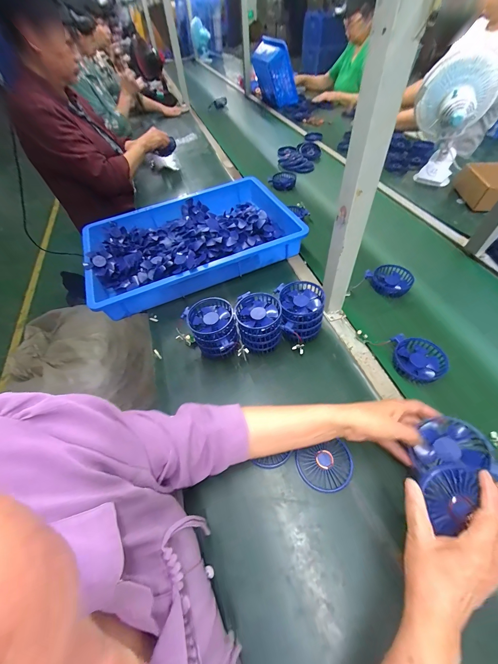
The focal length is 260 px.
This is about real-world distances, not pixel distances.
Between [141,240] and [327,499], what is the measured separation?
0.766 m

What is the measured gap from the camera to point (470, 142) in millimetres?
1139

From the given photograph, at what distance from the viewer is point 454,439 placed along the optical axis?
1.167 ft

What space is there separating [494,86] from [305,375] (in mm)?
973

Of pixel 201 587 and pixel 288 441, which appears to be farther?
pixel 288 441

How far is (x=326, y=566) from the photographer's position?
0.350 m

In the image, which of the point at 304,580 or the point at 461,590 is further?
the point at 304,580

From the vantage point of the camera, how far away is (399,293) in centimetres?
61.4

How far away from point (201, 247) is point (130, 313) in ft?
0.779

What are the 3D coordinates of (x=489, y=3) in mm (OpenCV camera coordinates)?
(827, -1133, 894)

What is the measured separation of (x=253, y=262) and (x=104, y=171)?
2.689 feet

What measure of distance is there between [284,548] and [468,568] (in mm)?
215

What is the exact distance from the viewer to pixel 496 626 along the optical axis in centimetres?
30.4

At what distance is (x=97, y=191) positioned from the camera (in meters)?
1.089

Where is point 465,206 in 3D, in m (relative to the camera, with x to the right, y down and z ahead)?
(0.648, -0.374, 0.776)

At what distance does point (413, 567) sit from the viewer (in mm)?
265

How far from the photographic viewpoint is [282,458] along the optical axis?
430 millimetres

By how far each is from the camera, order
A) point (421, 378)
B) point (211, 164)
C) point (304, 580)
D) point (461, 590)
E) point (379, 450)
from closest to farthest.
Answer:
point (461, 590) < point (304, 580) < point (379, 450) < point (421, 378) < point (211, 164)

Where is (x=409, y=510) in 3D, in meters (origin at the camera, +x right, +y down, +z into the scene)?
(0.181, 0.201, 0.292)

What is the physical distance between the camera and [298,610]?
33.1cm

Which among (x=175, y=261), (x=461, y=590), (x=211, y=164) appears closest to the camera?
(x=461, y=590)

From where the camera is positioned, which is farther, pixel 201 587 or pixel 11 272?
pixel 11 272

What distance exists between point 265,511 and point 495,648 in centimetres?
28.8
